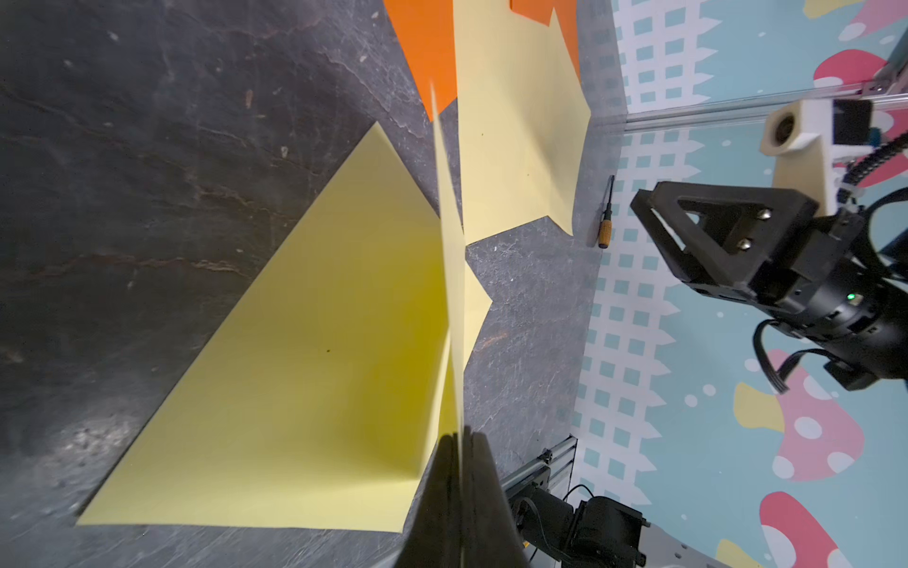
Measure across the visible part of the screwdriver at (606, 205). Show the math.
Real size ≈ 15.6 cm
Edges: (604, 248), (609, 176)
Apparent size = √((609 − 604)² + (248 − 176)²) = 72 px
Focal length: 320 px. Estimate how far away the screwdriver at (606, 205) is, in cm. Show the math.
Depth = focal length × real size / apparent size = 320 × 15.6 / 72 = 69.3 cm
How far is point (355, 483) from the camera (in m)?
0.201
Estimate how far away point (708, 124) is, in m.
0.725
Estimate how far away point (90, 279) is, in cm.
10.2
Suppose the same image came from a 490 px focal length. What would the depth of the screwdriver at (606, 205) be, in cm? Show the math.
Depth = focal length × real size / apparent size = 490 × 15.6 / 72 = 106.2 cm
